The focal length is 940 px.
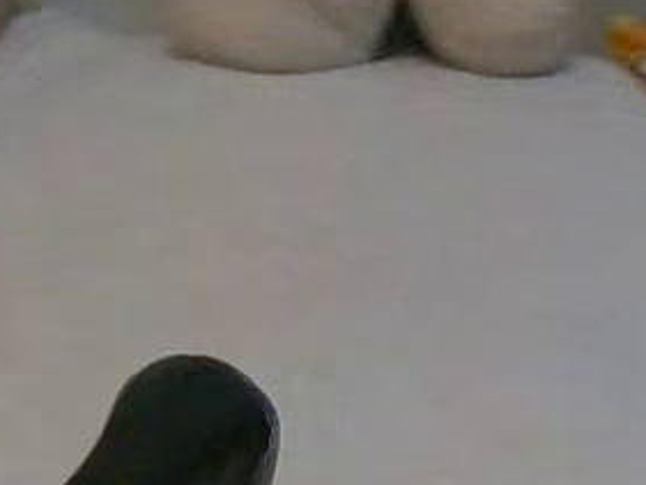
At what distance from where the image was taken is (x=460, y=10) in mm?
1082

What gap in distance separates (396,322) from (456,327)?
0.035m

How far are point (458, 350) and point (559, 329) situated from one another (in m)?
0.068

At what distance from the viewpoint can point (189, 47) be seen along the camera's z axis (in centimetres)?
111.4

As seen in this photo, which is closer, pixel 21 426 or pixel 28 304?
pixel 21 426

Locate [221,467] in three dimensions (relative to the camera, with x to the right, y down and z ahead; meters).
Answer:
(-0.009, 0.021, 0.087)

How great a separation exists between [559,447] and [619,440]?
0.102 ft

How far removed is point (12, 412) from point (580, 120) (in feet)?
2.145

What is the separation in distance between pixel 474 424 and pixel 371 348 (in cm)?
9.2

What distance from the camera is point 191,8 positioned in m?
1.111

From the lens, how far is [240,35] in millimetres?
1077

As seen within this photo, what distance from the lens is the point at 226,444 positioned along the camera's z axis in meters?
0.089

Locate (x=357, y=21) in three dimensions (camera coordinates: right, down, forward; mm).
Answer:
(43, -251, 1111)

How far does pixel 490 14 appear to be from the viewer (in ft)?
3.510

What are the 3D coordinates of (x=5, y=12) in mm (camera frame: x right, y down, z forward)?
(-390, -285, 1298)

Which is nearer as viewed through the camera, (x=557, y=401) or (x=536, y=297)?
(x=557, y=401)

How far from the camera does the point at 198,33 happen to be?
1.099 metres

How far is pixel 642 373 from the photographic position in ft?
1.610

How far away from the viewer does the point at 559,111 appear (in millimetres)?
970

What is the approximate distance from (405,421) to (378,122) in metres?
0.499
